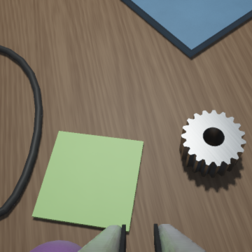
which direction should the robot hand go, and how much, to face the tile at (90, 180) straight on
Left by 3.1 cm, up by 1.4 cm.
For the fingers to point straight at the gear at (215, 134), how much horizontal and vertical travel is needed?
Right by 5.0 cm, up by 4.3 cm.
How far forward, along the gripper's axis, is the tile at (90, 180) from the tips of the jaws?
4.8 cm.
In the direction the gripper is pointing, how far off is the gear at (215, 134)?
5.5 cm.
